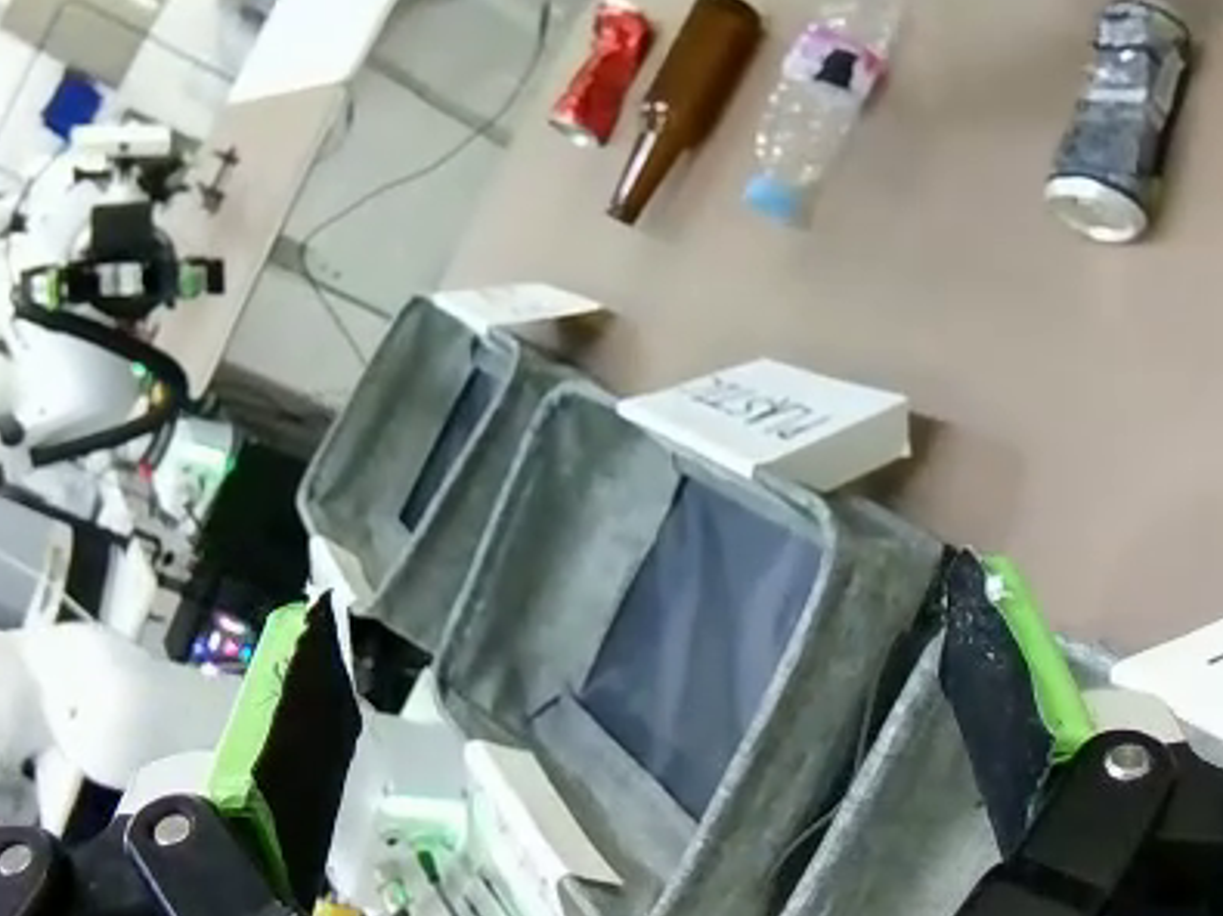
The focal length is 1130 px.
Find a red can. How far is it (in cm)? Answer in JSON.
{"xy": [586, 112], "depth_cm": 97.4}
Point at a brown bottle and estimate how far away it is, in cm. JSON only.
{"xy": [710, 51], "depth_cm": 84.1}
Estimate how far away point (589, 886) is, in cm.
50.5
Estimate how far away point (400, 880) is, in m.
0.929
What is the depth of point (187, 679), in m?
0.863
